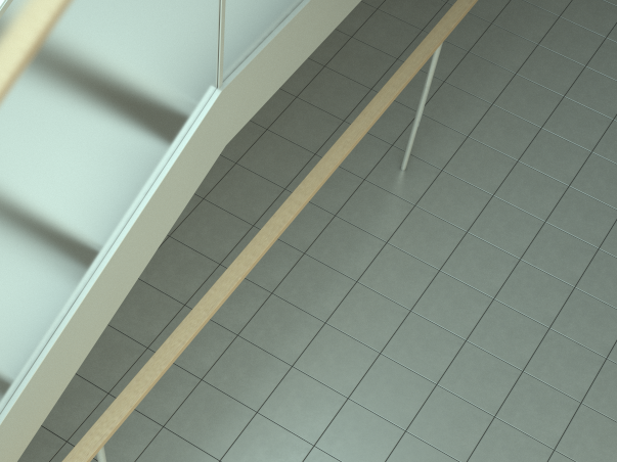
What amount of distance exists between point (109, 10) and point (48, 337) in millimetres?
930

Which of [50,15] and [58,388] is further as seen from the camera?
[58,388]

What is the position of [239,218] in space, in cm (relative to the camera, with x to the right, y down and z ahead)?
(-37, -6, 494)

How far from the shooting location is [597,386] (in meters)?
4.45

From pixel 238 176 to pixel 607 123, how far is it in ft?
7.36

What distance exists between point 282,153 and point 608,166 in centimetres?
187

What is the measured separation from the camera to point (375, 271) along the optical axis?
15.7ft

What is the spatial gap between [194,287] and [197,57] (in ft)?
6.34

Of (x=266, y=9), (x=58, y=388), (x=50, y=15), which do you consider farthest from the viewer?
(x=266, y=9)

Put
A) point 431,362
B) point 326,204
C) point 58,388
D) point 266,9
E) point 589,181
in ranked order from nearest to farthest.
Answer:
point 58,388 < point 266,9 < point 431,362 < point 326,204 < point 589,181

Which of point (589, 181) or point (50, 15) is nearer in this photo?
point (50, 15)

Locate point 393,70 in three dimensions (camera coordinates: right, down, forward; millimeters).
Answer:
(496, -906, 5859)

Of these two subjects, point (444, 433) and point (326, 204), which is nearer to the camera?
point (444, 433)

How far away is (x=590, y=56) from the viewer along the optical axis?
20.1 feet

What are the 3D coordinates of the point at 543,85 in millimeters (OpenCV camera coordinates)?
(1402, -810, 5911)

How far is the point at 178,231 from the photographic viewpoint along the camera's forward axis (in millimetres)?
4830

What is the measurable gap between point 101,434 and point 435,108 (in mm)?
3329

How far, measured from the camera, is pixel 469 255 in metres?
4.94

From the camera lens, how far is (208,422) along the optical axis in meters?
4.06

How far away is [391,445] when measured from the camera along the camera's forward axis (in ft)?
13.4

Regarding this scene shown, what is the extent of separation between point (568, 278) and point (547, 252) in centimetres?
19

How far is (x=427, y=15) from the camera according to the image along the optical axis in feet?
20.4

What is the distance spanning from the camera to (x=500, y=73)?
5.94 m
